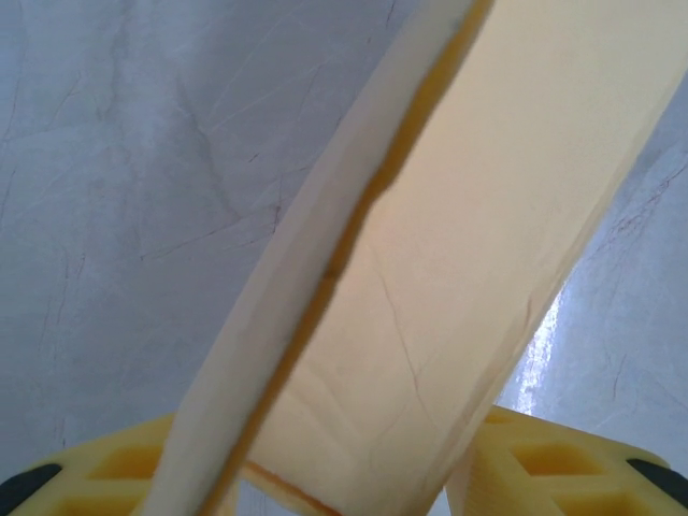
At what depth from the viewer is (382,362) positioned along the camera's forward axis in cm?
6.3

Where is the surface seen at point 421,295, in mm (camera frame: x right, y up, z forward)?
(13, -5, 63)

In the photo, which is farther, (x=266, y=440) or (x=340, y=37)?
(x=340, y=37)

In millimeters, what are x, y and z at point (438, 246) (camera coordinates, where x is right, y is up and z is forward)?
(15, 2, 63)

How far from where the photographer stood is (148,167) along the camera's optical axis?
17.1 centimetres

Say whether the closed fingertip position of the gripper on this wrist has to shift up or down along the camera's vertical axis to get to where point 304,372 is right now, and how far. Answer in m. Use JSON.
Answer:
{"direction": "up", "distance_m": 0.018}

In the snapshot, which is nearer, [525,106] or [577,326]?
[525,106]

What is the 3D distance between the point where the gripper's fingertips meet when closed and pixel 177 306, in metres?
0.099

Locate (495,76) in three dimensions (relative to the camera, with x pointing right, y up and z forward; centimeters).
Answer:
(2.3, 2.6, 6.0)

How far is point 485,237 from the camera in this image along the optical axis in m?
0.063

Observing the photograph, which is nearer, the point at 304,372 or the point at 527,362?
the point at 304,372

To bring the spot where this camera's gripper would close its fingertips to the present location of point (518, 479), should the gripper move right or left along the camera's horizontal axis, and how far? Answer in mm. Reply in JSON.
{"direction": "right", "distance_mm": 25}

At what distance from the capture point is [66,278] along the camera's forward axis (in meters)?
0.168

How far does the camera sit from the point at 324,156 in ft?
0.539

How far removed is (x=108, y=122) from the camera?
0.568 ft

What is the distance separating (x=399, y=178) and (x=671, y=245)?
165 millimetres

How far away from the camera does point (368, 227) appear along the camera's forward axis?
0.199 ft

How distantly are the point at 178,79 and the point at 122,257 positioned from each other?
3.04 inches

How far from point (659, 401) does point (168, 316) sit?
0.642ft

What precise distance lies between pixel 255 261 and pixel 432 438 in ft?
0.382

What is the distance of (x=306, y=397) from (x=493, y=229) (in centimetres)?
3.8

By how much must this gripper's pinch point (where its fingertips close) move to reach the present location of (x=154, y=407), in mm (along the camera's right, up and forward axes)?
(-73, -23, 71)

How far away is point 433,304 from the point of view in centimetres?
6.3

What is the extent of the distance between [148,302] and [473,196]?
0.144 m

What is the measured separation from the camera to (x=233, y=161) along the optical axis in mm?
171
